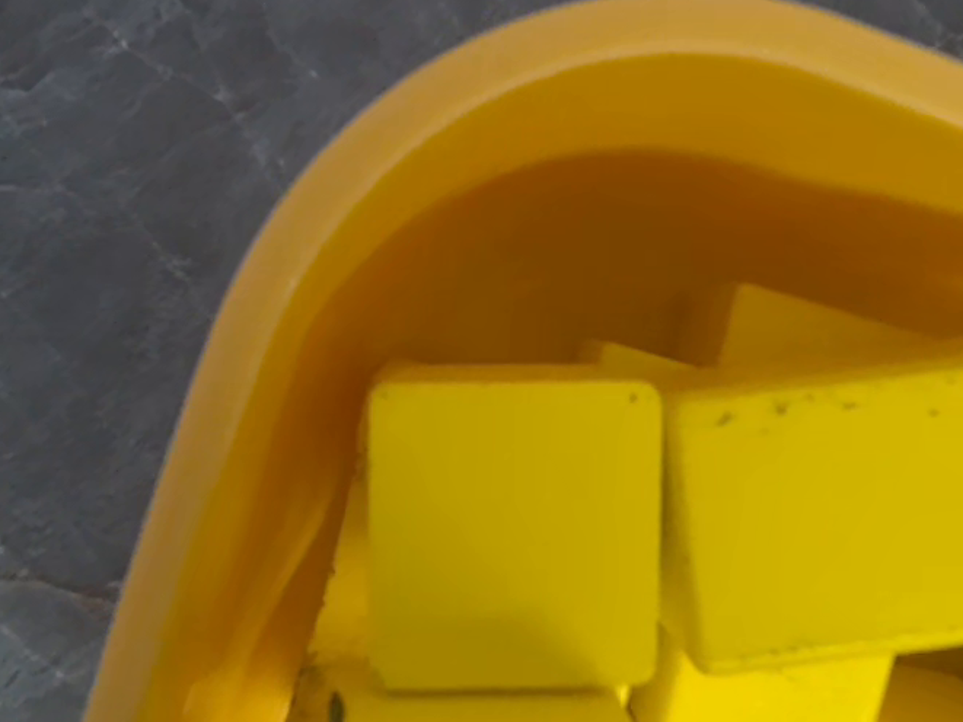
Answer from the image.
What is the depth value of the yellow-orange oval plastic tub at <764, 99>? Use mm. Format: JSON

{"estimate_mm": 102}

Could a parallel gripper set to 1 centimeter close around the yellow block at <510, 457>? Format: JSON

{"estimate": false}

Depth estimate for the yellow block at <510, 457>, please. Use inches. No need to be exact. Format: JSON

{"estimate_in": 4}

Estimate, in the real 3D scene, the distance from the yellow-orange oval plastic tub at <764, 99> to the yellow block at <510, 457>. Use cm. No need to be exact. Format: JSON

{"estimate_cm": 4}

